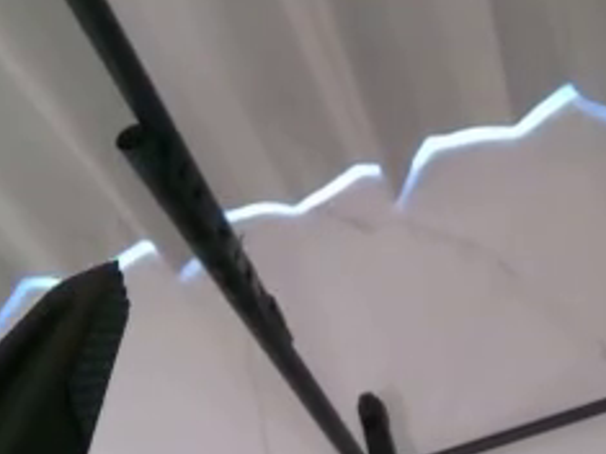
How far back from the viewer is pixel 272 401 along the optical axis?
1300 mm

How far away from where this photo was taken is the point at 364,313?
4.439ft

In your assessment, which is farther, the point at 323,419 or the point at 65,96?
the point at 65,96

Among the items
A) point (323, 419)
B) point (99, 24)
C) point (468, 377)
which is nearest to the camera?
point (99, 24)

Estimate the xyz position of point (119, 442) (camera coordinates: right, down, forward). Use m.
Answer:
(-0.289, 0.345, 1.341)

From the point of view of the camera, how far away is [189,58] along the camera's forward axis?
4.274 feet

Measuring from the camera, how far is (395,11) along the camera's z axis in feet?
4.27

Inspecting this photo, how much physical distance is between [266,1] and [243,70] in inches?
4.65

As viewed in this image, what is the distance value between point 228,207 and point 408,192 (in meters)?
0.32

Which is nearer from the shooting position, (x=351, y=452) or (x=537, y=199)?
(x=351, y=452)

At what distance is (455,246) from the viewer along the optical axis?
137.8cm

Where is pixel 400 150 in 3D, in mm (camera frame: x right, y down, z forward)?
(173, -129, 1467)

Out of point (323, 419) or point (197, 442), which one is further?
point (197, 442)

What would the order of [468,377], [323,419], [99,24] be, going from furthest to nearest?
[468,377]
[323,419]
[99,24]

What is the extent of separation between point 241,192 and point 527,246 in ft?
1.68

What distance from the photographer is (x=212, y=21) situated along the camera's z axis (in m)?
1.26

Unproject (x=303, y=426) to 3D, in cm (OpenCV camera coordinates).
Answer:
(0.2, 30.4, 125.4)

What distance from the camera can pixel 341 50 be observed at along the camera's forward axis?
4.270 feet

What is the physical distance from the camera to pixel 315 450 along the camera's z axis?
122.0 centimetres

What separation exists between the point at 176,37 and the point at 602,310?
2.446 feet

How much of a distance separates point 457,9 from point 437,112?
0.20 metres

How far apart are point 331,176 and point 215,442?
517 millimetres

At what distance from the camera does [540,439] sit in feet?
3.65
